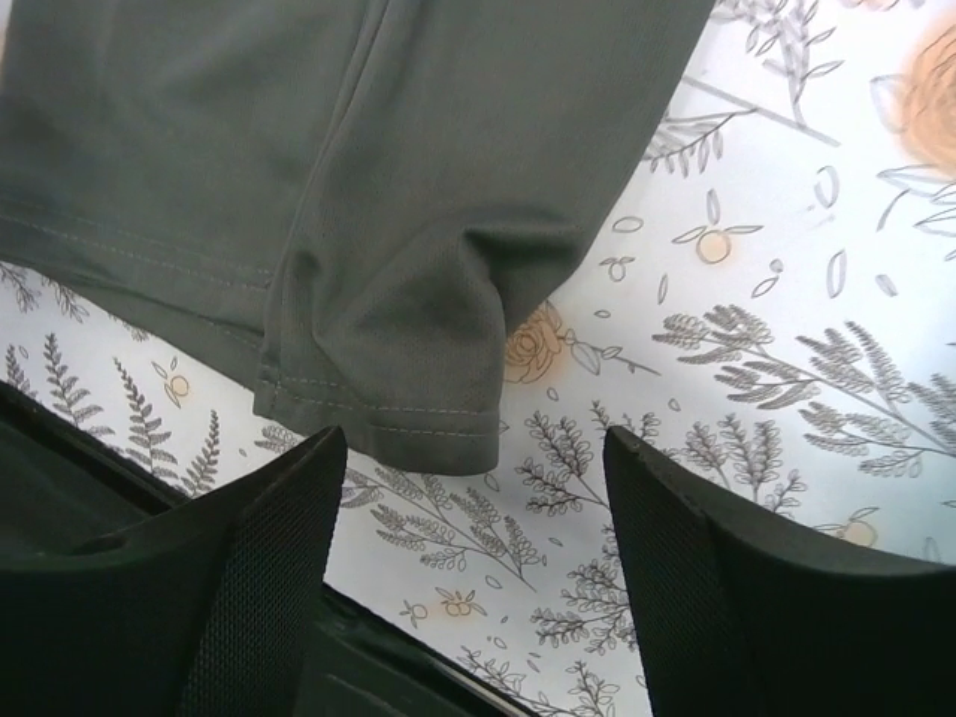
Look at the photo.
lateral offset of the grey fabric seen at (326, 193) from the gripper fingers?
A. 4.6 centimetres to the left
B. 4.6 centimetres to the right
A
how far forward along the gripper's axis is the grey fabric relative to the finger tips
A. 11.9 centimetres
B. 7.6 centimetres
B
